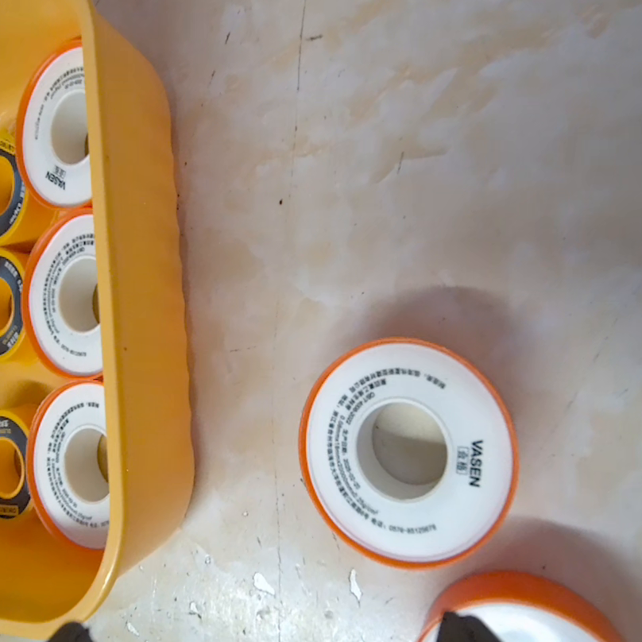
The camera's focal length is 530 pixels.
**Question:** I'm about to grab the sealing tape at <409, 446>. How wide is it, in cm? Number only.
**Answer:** 7.1

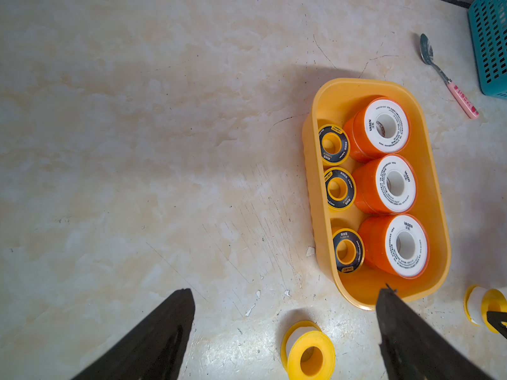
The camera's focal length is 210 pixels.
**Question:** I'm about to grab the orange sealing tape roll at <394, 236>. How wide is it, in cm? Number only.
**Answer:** 7.6

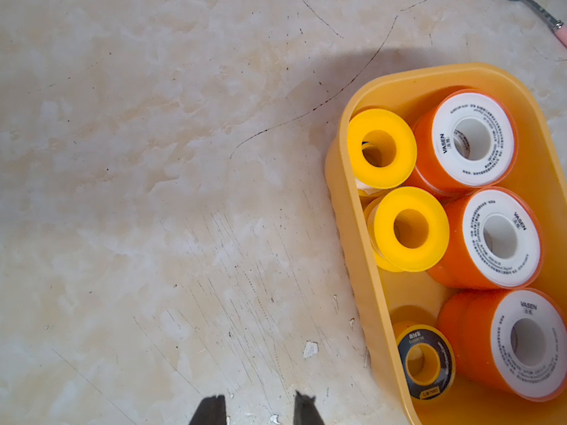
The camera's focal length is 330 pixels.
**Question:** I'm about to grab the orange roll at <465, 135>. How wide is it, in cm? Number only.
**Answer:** 7.5

